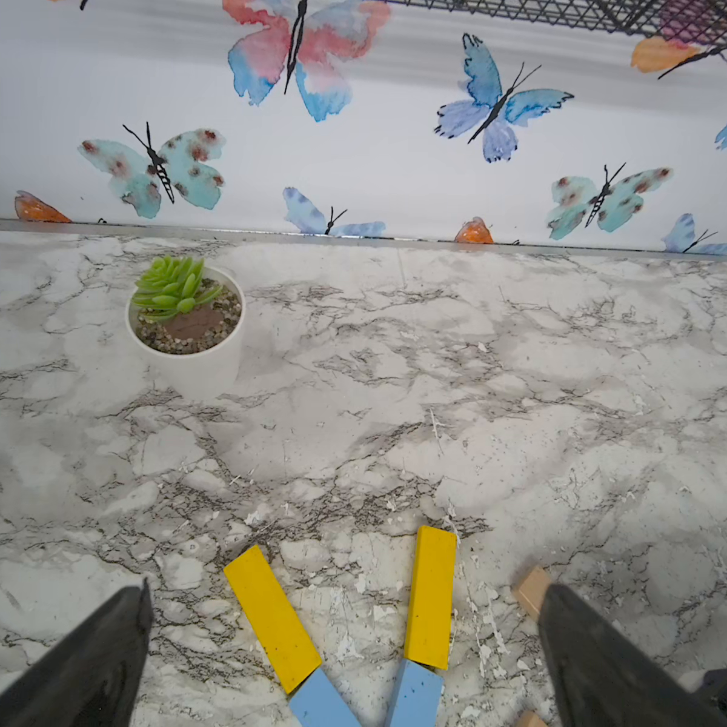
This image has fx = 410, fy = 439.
Which of the two, the succulent pot at (203, 372) or the yellow bar at (276, 624), is closer to the fingers of the gripper?
That's the yellow bar.
